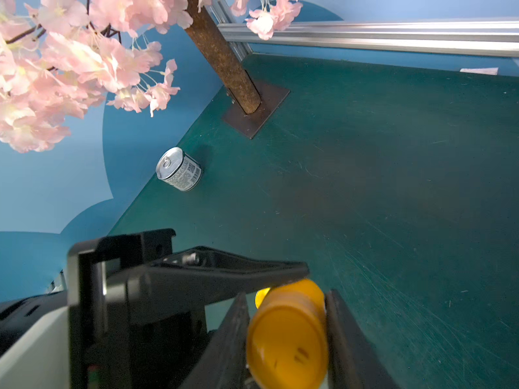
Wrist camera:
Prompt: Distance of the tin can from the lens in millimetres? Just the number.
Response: 474

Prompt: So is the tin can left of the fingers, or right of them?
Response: left

